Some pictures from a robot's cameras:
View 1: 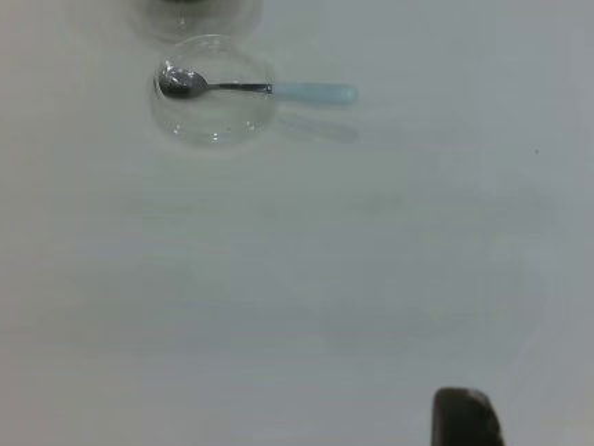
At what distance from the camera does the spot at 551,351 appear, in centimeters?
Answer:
48.8 centimeters.
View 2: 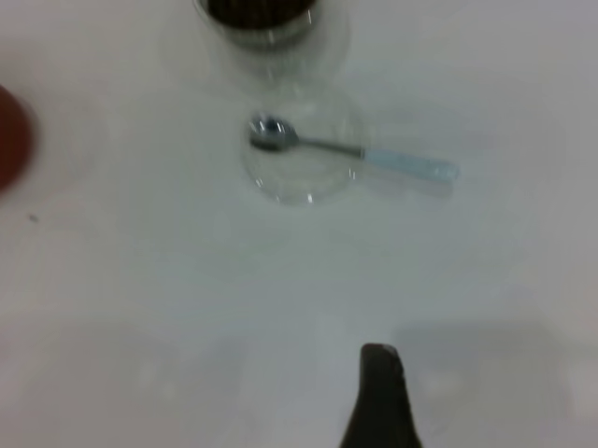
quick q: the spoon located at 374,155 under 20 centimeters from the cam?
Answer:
No.
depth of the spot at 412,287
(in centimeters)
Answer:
37.1 centimeters.
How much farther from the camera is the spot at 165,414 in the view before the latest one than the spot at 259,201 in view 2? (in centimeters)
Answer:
7.3 centimeters.
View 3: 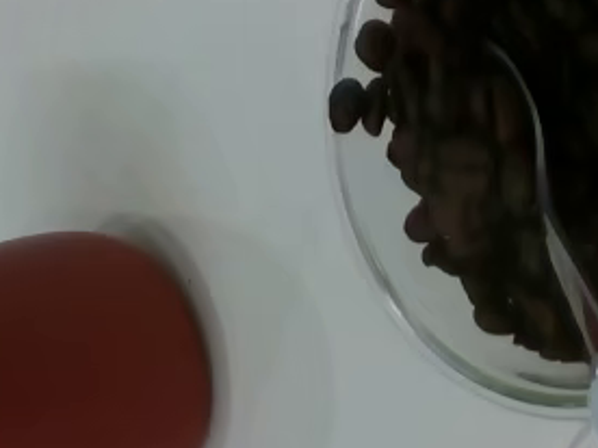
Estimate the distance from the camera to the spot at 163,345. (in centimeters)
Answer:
39.0 centimeters.
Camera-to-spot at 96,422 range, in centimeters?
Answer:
37.1 centimeters.
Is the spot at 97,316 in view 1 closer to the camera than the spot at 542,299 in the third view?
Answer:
No.
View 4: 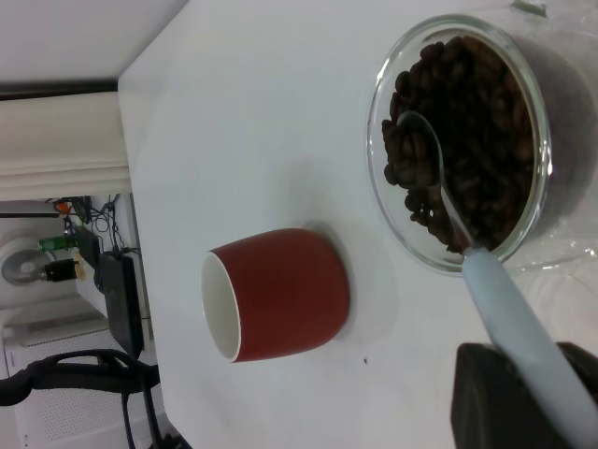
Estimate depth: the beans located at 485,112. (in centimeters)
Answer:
19.6 centimeters.
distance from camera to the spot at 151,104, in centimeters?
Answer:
79.7 centimeters.
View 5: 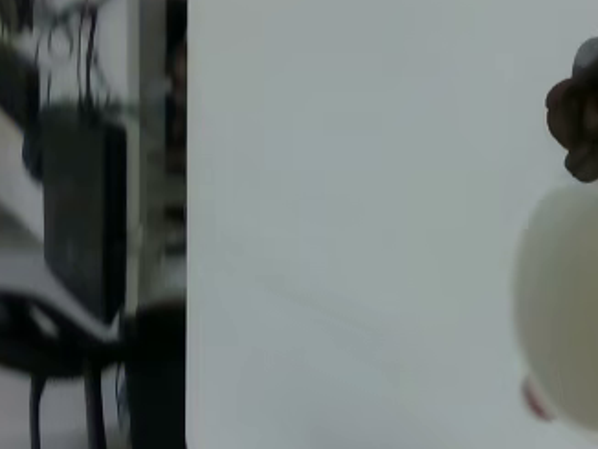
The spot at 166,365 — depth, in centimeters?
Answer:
202.1 centimeters.
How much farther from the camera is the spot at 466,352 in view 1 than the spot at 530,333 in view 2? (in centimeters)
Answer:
13.3 centimeters.
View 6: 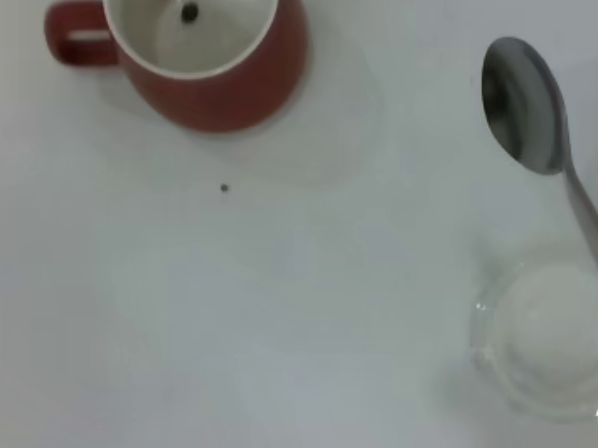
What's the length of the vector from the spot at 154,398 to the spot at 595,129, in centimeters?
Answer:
26.0 centimeters.
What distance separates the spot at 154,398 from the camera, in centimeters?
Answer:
52.0 centimeters.
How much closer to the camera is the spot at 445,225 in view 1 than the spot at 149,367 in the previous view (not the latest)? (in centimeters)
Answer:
149.7 centimeters.
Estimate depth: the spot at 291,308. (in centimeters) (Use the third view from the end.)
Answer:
38.3 centimeters.
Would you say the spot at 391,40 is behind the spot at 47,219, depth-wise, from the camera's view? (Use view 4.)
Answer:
No.
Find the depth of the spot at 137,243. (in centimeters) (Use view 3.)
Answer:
42.5 centimeters.
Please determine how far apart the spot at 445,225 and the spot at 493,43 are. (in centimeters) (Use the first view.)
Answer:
15.8 centimeters.
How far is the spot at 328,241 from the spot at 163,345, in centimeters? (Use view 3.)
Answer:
6.8 centimeters.
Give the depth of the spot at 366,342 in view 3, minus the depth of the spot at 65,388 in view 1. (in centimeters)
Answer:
-13.1 centimeters.
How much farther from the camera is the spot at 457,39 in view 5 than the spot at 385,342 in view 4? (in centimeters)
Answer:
15.3 centimeters.
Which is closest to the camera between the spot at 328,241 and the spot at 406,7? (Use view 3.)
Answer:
The spot at 406,7.
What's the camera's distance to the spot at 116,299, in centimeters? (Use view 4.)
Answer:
154.2 centimeters.
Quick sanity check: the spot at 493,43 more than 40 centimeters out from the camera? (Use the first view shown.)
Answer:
Yes.
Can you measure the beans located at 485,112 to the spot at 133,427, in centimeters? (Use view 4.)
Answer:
284.2 centimeters.
